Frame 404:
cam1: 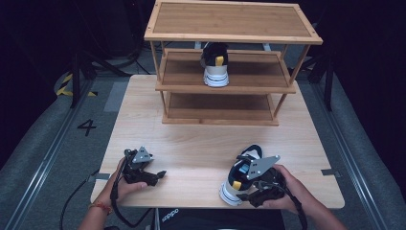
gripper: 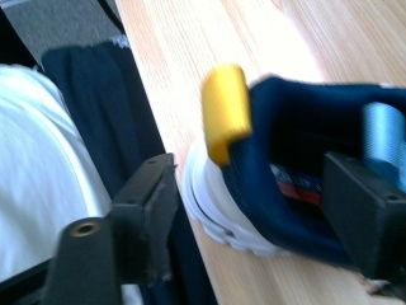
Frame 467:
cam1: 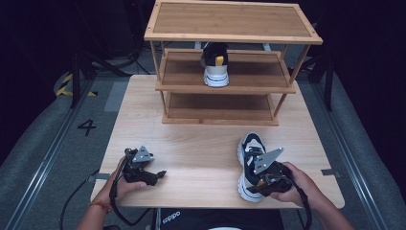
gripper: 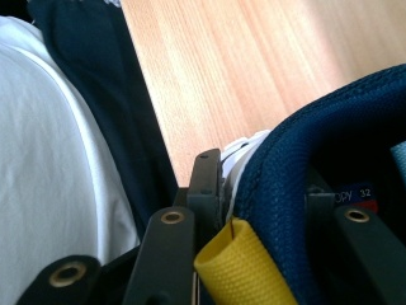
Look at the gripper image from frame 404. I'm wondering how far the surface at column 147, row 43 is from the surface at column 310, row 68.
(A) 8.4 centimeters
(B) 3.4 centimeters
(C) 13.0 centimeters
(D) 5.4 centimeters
C

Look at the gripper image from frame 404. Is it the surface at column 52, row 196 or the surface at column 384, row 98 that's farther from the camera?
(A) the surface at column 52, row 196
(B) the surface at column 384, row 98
A

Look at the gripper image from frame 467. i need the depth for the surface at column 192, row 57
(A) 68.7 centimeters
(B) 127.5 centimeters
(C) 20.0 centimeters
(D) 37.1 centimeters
C

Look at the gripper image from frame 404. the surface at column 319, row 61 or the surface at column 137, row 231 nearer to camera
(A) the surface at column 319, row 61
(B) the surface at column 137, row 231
B

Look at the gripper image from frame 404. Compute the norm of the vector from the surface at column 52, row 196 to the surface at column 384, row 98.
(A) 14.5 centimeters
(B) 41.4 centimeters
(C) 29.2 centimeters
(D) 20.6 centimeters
D

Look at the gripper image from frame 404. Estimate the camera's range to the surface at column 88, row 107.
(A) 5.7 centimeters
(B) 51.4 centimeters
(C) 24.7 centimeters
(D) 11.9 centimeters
C

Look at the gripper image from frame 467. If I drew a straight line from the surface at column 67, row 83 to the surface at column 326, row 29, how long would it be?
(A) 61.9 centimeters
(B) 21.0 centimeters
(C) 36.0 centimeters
B

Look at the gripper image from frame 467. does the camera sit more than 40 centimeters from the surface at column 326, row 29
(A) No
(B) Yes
A

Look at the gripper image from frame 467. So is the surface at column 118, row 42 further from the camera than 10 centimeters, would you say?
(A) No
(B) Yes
B

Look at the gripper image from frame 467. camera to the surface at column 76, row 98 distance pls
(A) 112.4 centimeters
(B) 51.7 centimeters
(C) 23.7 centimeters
C

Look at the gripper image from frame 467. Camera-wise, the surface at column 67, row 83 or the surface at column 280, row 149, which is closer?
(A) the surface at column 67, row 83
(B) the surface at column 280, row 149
B

